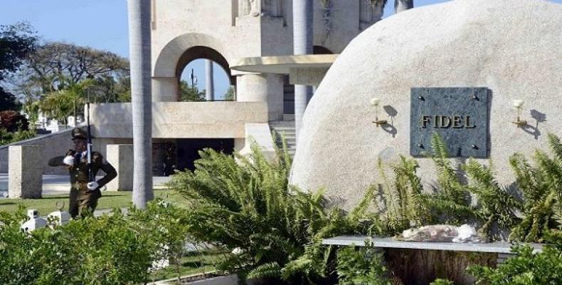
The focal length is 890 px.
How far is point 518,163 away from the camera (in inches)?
350

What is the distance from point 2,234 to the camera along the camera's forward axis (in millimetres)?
7773

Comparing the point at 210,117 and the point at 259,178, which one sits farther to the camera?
the point at 210,117

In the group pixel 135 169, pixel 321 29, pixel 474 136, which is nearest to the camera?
pixel 474 136

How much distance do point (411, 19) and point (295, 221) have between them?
8.40ft

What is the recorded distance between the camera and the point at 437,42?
943cm

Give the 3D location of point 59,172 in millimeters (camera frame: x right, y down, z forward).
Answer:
(-8871, 1182, 35719)

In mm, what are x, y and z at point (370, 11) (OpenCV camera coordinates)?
(3981, -5852, 39781)

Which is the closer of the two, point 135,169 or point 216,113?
point 135,169

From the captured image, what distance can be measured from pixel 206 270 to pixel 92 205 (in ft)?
9.79

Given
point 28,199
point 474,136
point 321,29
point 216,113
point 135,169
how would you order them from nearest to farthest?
1. point 474,136
2. point 135,169
3. point 28,199
4. point 216,113
5. point 321,29

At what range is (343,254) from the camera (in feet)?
26.6

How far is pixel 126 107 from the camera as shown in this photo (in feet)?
110

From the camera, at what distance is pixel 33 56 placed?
225 feet

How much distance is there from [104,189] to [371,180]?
16116 millimetres

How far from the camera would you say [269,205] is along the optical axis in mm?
9398

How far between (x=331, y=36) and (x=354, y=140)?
28.4 meters

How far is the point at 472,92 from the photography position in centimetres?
926

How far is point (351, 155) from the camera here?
9656 millimetres

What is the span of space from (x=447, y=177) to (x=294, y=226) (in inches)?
65.0

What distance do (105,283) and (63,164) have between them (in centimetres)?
576

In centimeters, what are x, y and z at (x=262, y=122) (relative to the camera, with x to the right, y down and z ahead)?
(-64, -69, 3164)

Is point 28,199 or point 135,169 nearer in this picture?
point 135,169
